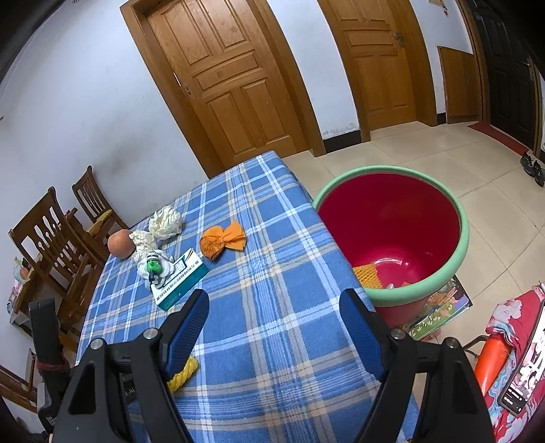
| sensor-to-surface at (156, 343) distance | 6.8 centimetres. |
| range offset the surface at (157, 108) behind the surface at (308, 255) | 93.2 centimetres. |
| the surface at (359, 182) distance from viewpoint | 34.5 centimetres. |
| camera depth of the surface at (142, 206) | 167.5 centimetres. |
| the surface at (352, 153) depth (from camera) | 147.9 centimetres. |
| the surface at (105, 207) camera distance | 147.4 centimetres. |
